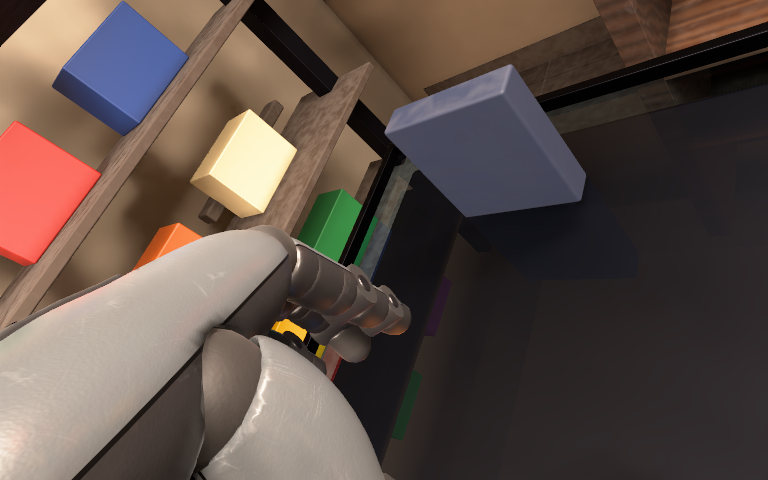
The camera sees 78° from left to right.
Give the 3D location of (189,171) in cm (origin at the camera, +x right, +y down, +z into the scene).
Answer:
(-85.8, -30.2, 210.8)

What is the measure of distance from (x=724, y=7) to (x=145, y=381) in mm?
1756

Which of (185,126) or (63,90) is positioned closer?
(63,90)

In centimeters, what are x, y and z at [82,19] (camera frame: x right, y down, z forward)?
(-117.8, -86.1, 186.6)

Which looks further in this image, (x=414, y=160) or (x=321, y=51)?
(x=321, y=51)

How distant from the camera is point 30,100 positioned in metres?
1.728

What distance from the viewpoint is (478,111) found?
58.4 centimetres

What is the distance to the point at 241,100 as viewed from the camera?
2.312m

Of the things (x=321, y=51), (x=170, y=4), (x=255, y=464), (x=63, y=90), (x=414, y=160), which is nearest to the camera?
(x=255, y=464)

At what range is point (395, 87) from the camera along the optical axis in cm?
307.8

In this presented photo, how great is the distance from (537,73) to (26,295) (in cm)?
242.1

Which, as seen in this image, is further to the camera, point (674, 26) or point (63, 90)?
point (674, 26)

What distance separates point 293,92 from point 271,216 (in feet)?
3.971

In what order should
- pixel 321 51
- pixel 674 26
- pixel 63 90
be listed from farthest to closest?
pixel 321 51, pixel 674 26, pixel 63 90

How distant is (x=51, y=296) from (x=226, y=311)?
6.618 feet

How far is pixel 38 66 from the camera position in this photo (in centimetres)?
175.3

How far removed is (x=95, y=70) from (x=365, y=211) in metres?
0.884

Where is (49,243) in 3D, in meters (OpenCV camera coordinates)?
(-0.829, 0.009, 1.184)

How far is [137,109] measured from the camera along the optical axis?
135.2 cm

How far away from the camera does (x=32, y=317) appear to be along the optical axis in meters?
0.076

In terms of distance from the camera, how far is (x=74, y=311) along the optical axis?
2.91 inches

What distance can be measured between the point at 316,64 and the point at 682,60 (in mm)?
1377

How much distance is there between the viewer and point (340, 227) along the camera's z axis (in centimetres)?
182.5
